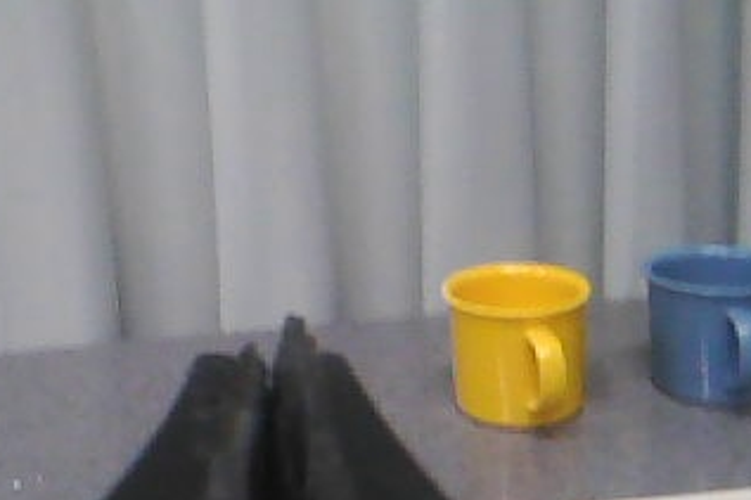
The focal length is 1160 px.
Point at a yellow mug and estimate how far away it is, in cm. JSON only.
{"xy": [517, 313], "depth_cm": 57.9}
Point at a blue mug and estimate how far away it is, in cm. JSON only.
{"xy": [716, 297], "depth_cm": 58.9}
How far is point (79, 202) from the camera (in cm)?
73.5
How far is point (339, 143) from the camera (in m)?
0.75
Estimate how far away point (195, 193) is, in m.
0.75
